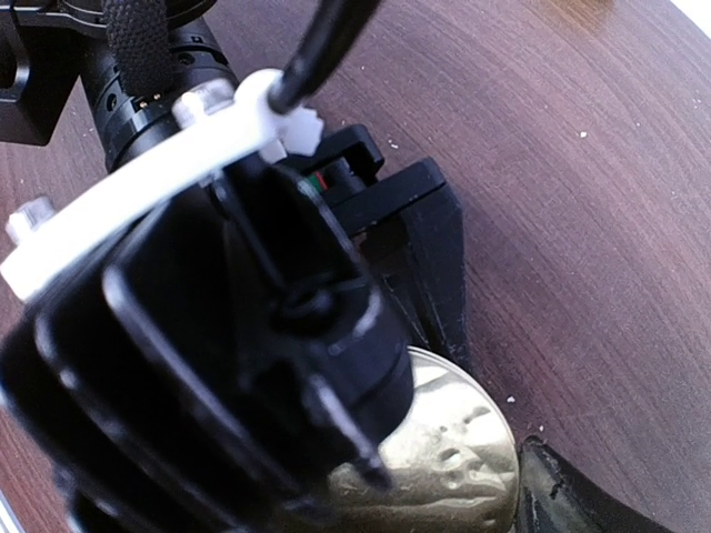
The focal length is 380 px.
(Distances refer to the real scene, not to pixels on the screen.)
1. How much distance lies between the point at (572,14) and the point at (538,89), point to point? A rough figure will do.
4 inches
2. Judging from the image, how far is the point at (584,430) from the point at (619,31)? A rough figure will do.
11 inches
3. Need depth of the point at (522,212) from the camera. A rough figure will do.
7 inches
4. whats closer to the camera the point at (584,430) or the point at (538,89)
The point at (584,430)
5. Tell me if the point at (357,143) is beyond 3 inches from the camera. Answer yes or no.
Yes
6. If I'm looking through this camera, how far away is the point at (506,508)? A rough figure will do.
3 inches
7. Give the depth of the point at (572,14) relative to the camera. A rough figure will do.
8 inches
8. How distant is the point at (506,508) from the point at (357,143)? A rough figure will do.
5 inches
